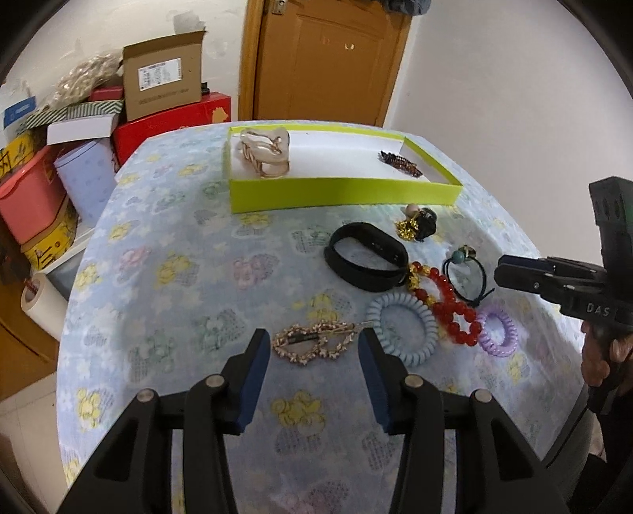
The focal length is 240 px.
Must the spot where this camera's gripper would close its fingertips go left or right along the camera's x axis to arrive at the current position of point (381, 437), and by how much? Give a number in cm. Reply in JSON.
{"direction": "right", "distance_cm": 3.8}

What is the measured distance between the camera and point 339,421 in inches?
4.44

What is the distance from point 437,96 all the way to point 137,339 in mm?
1538

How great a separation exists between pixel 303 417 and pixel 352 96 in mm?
1346

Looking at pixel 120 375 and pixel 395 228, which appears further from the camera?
pixel 395 228

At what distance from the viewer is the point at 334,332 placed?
14.7cm

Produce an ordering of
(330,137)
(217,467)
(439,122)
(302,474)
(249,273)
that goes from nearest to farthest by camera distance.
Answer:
(217,467)
(302,474)
(249,273)
(330,137)
(439,122)

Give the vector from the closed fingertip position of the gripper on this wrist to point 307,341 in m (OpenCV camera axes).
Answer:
(-0.003, 0.007, 0.010)

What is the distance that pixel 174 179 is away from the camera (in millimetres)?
232

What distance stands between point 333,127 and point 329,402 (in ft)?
1.107

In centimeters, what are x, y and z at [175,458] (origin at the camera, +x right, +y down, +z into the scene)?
(-7.2, 9.8, 8.3)

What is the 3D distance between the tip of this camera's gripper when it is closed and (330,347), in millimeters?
17

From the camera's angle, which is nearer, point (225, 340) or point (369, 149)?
point (225, 340)

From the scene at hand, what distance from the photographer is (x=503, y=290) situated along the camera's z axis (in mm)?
197

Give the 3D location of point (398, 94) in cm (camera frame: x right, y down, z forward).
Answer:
(53.0, -109.5, 114.0)

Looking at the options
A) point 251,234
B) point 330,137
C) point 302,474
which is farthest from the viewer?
point 330,137

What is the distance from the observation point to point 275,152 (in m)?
0.236

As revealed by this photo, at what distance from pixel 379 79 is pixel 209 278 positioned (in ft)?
4.648

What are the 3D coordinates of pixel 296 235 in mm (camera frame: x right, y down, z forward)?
(-14, -30, 196)

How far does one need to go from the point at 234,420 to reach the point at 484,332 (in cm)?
18.6

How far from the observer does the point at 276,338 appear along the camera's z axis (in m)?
0.138

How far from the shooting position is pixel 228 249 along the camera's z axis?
177mm

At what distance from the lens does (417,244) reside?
21.4cm

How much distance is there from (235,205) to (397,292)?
15.0cm

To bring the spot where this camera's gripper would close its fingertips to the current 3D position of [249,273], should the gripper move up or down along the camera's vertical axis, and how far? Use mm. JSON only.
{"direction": "up", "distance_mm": 33}

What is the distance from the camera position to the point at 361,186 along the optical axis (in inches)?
8.63

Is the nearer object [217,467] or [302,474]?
[217,467]
